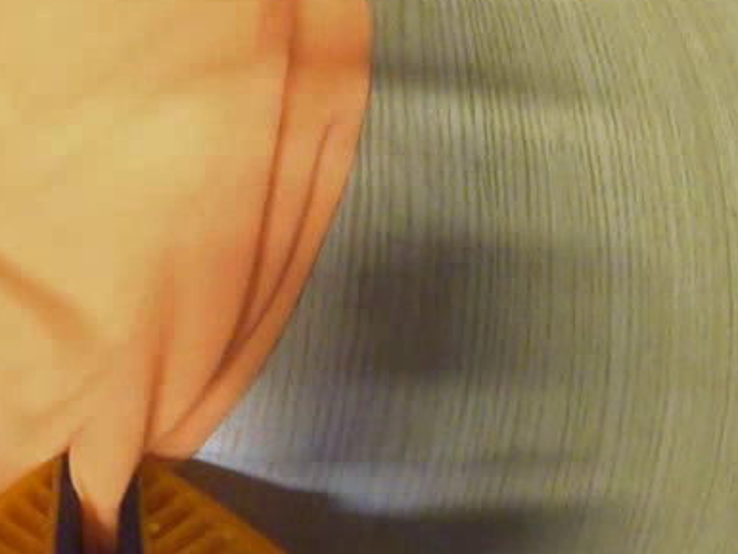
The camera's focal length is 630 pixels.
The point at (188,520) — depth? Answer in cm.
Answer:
10.9 cm.
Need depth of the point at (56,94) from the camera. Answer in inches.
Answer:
5.8 in.
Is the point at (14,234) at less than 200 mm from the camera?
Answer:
Yes.
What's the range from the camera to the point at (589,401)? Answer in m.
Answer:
0.149 m.
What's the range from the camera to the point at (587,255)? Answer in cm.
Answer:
15.9 cm.
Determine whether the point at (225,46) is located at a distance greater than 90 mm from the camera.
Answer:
Yes.
